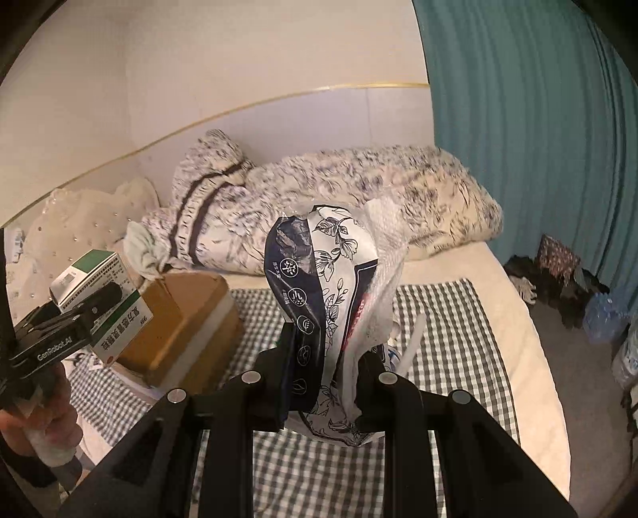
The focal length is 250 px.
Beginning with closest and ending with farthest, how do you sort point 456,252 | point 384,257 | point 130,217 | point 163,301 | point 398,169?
1. point 384,257
2. point 163,301
3. point 456,252
4. point 398,169
5. point 130,217

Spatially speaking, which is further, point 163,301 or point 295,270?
point 163,301

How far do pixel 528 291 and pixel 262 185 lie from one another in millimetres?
1633

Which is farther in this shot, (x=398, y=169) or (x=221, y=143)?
(x=221, y=143)

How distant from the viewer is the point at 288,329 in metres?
0.100

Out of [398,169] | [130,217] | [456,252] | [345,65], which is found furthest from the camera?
[130,217]

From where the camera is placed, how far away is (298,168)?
823 mm

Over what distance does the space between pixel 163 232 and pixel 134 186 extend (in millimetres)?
1154

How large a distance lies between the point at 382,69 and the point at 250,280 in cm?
116.6

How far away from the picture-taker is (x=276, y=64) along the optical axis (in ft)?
3.198

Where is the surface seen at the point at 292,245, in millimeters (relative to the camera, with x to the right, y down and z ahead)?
(-11, -9, 99)

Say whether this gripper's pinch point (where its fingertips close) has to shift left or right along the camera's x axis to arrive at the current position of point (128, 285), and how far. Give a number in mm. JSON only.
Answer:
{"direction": "left", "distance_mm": 167}

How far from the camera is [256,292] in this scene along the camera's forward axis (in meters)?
0.659

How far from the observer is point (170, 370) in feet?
1.004

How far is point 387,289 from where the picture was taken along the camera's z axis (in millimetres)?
97

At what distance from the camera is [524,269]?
1.268 m

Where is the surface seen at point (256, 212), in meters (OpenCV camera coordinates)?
(-0.185, -0.163, 0.705)

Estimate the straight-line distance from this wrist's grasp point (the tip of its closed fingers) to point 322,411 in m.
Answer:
0.043

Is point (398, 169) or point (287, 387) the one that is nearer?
point (287, 387)

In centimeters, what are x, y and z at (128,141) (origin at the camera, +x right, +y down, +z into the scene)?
(-149.6, -99.3, 130.4)

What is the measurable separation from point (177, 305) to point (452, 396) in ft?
2.213

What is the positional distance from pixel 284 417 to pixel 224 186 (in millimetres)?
870

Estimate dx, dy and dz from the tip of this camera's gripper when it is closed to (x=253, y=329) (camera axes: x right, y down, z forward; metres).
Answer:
(-0.152, 0.107, 0.419)

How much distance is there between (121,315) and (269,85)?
137.4 cm

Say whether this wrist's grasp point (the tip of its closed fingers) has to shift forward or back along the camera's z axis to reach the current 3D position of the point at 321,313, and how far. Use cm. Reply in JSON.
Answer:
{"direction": "back", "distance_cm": 3.4}

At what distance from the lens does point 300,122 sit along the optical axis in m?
1.148

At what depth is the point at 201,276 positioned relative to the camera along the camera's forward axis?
0.499 metres
